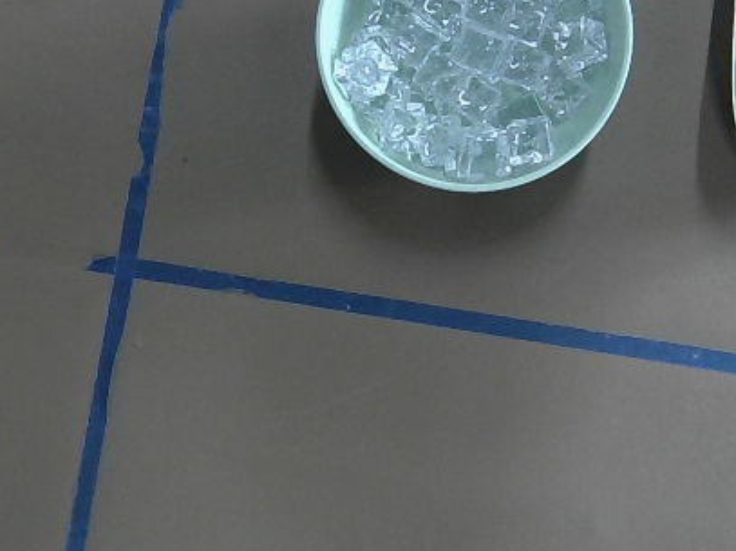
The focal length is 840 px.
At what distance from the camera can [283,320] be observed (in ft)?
1.37

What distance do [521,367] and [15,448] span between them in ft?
0.83

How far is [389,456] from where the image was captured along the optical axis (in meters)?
0.41

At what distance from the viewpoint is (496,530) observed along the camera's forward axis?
408 mm

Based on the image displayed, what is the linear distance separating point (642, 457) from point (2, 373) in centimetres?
31.7

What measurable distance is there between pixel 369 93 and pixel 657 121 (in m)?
0.14

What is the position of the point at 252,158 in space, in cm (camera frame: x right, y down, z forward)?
(-5.7, -5.9, 41.7)

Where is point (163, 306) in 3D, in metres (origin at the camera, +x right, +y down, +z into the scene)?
(-0.101, 0.015, 0.423)

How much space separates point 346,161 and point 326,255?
0.05 meters

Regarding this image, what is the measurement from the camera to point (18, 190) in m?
0.43

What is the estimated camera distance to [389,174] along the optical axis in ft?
1.35

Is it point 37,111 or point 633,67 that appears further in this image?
point 37,111

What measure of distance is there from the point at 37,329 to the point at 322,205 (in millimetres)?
155

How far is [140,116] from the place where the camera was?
423 millimetres

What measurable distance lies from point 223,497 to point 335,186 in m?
0.16

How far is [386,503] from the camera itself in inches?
16.27

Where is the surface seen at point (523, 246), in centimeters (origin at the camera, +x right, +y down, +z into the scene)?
(7.6, -1.4, 40.4)

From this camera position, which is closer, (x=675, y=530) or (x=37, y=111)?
(x=675, y=530)

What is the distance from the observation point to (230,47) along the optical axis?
0.42m

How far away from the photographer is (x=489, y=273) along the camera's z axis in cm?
40.6
